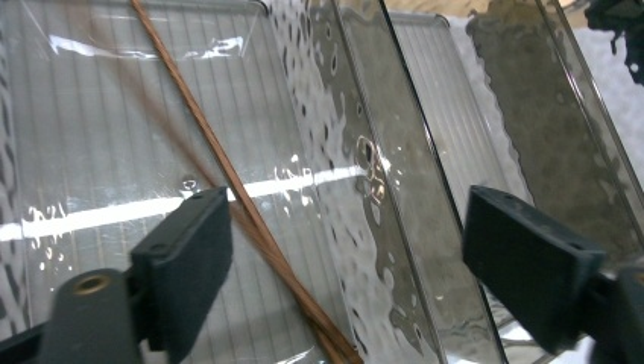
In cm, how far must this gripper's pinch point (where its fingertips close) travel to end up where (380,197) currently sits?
4.5

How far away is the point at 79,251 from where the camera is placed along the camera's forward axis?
0.156m

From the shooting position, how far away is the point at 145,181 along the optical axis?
0.175m

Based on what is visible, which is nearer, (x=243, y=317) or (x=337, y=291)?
(x=243, y=317)

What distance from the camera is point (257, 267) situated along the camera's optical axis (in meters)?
0.185

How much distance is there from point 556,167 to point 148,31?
31.4cm

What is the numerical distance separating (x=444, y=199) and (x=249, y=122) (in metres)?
0.125

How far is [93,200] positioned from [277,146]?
4.08 inches

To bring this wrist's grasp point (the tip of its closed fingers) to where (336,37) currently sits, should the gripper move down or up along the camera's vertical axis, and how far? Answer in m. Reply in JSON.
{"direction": "up", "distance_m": 0.081}

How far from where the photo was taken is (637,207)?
0.728ft

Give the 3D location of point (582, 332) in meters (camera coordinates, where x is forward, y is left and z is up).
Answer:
(0.067, -0.054, -0.031)

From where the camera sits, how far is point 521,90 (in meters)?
0.279

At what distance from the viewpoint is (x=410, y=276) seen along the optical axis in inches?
5.62

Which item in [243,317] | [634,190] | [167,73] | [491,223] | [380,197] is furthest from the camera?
[634,190]

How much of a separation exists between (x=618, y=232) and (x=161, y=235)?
0.959ft

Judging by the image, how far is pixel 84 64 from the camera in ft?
0.591

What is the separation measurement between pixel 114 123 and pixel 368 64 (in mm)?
144

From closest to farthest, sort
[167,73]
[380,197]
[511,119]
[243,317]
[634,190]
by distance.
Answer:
[380,197] < [243,317] < [167,73] < [634,190] < [511,119]

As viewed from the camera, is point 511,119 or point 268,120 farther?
point 511,119

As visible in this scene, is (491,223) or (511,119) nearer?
(491,223)

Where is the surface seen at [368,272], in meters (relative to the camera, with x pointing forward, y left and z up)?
(0.170, -0.025, -0.047)

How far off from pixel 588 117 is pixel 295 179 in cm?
22.2

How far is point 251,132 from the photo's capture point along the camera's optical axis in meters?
0.208

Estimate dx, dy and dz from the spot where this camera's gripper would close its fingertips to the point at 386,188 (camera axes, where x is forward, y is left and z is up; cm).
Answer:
(3.7, -1.9, 0.3)

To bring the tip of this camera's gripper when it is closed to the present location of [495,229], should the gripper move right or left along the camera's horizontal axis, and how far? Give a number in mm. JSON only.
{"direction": "right", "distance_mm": 35}

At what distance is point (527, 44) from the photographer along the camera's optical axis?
0.887 ft

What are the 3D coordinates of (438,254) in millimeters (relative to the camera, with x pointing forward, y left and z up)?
(166, -60, -37)
